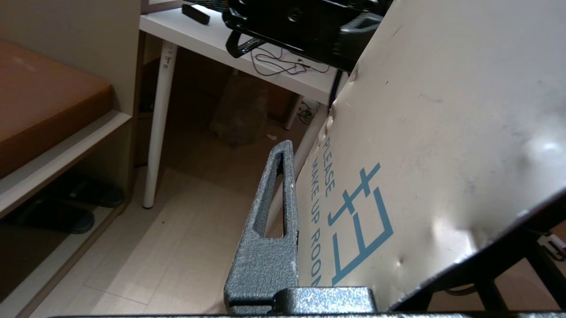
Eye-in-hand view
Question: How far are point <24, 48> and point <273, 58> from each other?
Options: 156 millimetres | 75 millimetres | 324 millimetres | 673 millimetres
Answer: 673 millimetres

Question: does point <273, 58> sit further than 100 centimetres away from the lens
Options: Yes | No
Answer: No

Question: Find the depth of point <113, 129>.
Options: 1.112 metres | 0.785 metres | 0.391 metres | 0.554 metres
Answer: 0.785 metres

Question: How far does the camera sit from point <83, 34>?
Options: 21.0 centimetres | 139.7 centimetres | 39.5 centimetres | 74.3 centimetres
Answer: 74.3 centimetres

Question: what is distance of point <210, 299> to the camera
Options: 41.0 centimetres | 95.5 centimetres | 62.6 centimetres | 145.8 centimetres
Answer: 95.5 centimetres

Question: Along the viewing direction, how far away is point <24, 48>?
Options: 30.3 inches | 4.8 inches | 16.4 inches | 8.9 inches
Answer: 30.3 inches

